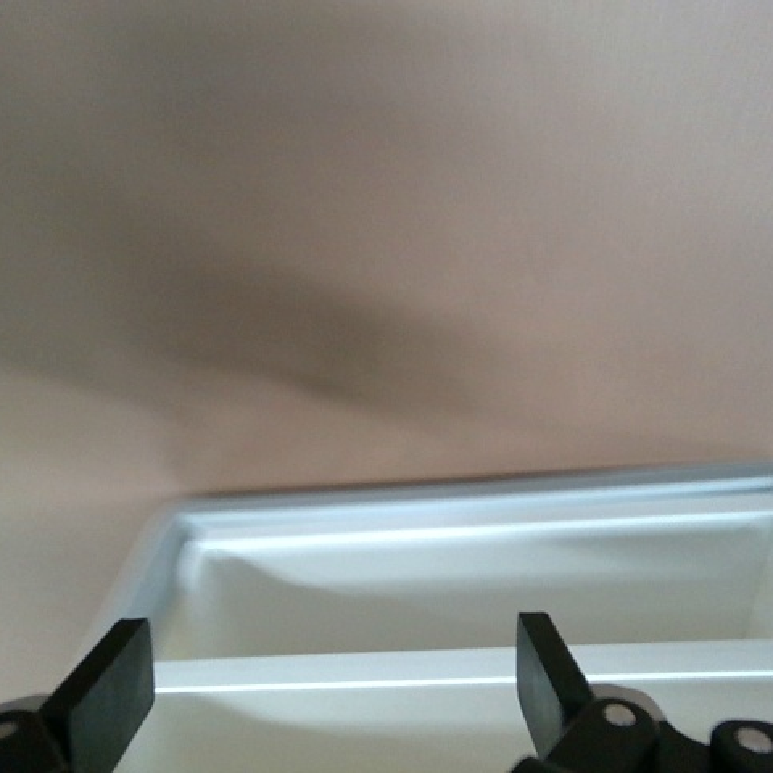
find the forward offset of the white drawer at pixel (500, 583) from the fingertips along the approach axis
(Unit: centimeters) It's 10.6 cm.
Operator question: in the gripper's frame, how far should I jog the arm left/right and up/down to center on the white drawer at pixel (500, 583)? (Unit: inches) It's 2.5 in right and 1.2 in down.
